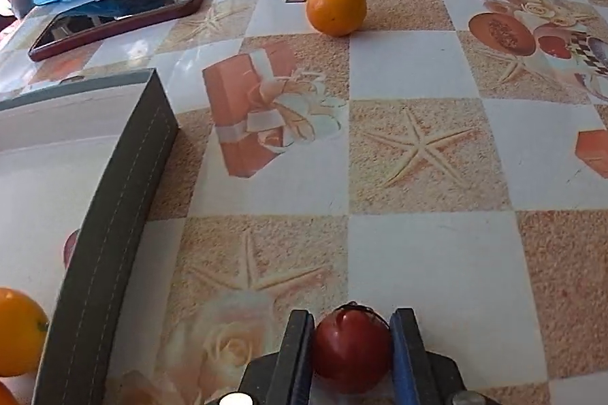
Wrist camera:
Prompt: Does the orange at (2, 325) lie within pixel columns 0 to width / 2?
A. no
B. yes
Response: B.

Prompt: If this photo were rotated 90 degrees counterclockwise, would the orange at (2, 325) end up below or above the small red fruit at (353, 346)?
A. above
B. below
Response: B.

